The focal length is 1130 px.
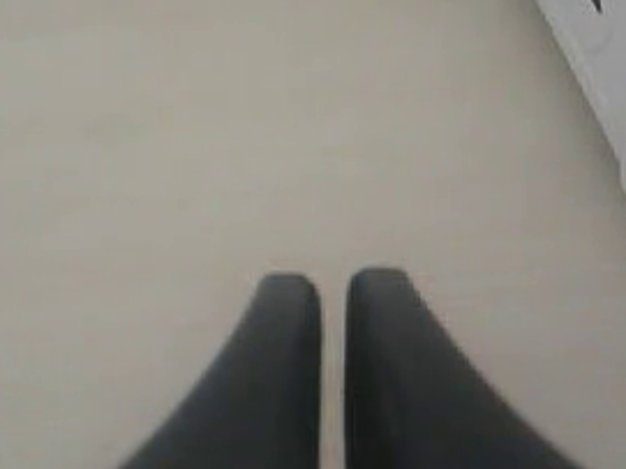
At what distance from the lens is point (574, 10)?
1.512 feet

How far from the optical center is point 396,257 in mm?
420

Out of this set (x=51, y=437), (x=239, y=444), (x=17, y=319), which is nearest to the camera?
(x=239, y=444)

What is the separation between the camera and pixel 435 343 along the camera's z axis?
0.101 metres

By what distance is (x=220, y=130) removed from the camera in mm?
494

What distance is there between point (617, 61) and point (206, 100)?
7.47 inches

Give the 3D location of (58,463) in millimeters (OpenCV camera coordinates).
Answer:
(-76, 67, 354)

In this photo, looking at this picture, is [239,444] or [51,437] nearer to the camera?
[239,444]

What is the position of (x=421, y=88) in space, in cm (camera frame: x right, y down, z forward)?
(4.9, -6.6, 51.3)

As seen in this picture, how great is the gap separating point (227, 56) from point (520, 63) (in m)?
0.141

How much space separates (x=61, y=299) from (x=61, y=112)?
0.129m

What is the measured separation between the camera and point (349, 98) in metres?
0.509

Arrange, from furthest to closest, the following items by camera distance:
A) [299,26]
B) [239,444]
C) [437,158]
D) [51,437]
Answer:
[299,26]
[437,158]
[51,437]
[239,444]

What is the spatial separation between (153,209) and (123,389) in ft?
0.315

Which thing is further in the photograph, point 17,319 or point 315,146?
point 315,146

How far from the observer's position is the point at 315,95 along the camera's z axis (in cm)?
51.2

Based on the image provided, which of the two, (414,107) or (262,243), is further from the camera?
(414,107)

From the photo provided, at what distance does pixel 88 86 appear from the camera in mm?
528

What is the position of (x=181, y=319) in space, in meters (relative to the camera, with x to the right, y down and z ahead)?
(-0.045, 0.029, 0.401)

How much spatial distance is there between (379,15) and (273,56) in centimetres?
6.6

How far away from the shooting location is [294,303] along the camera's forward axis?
0.356 feet

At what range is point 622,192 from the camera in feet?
1.451

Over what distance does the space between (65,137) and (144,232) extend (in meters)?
0.081
